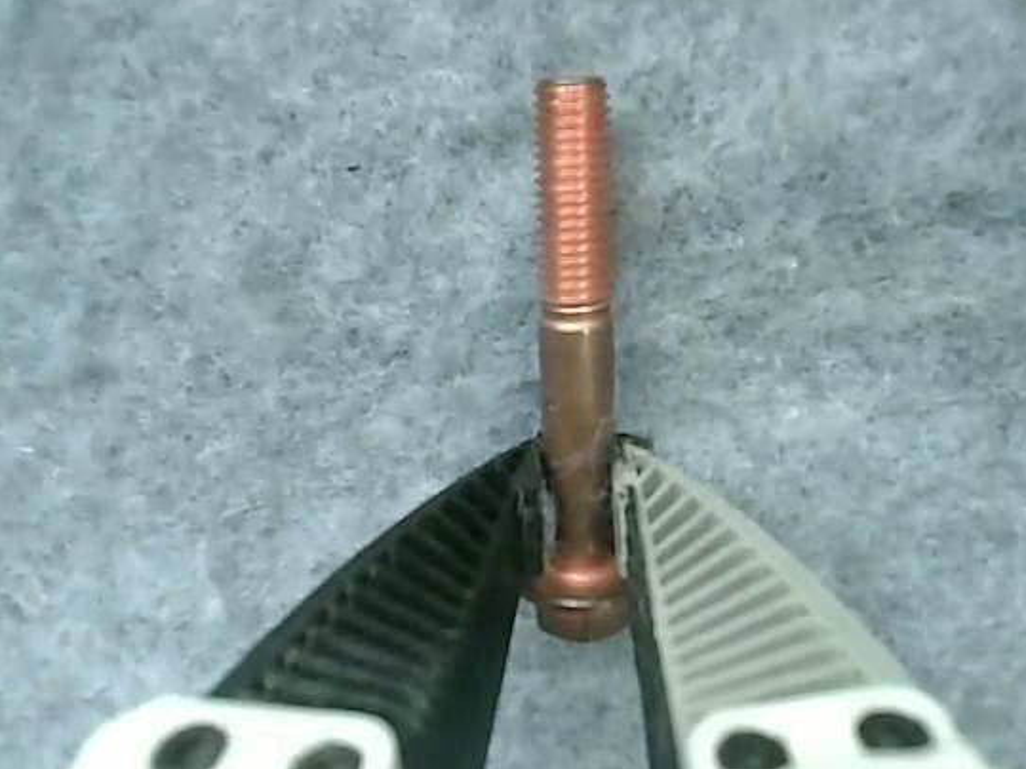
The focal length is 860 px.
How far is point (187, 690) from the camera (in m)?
0.151
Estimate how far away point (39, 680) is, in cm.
15.5
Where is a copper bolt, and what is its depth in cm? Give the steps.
Location: (577, 362)
Endpoints: (579, 78), (579, 640)
Size in the image = 640 - 78 = 562 px
Physical size ≈ 7.5 cm
Distance from the camera = focal length × physical size / size in the image = 860 × 7.5 / 562 = 11.5 cm
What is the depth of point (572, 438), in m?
0.116
